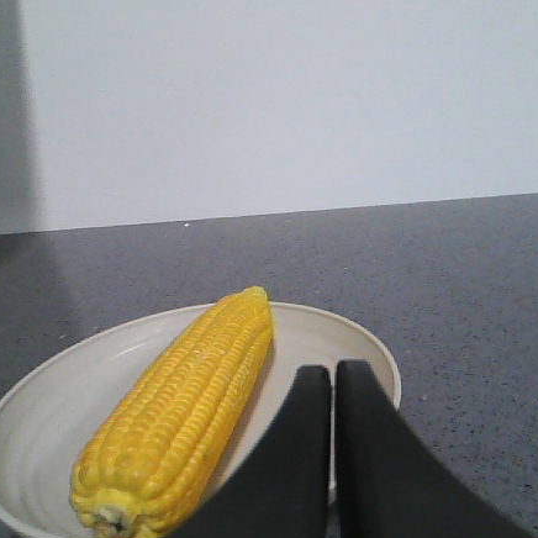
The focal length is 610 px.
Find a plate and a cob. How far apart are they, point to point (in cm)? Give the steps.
Plate: at (38, 427), depth ≈ 28.8 cm
Cob: at (140, 476), depth ≈ 22.2 cm
Difference in the image plane ≈ 6.8 cm
Depth difference = 28.8 - 22.2 = 6.6 cm
Straight-line distance = √(difference in the image plane² + depth difference²) = √(6.8² + 6.6²) = 9.5 cm
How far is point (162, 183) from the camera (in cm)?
66.9
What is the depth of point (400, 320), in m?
0.411
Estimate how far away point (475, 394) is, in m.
0.326
